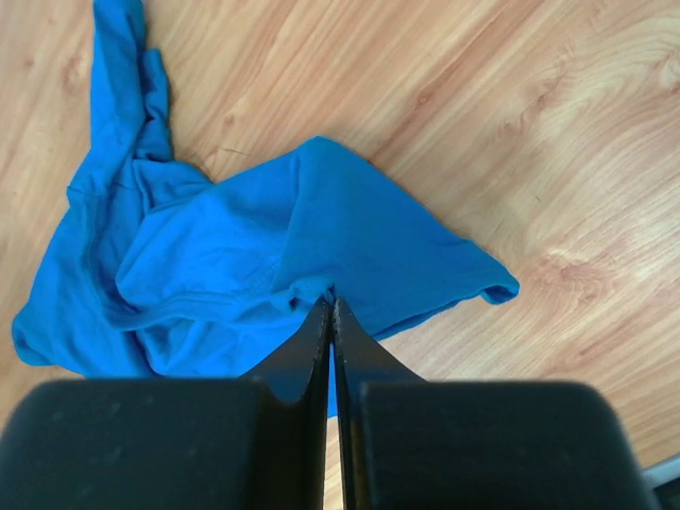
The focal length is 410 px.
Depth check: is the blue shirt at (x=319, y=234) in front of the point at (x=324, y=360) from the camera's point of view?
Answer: No.
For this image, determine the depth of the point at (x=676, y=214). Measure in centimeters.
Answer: 21.8cm.
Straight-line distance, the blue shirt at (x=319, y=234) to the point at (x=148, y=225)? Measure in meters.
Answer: 0.177m.
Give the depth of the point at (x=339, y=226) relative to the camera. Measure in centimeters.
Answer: 24.4cm.
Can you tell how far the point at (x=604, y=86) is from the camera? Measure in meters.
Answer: 0.224m.
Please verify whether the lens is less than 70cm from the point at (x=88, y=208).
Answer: Yes.
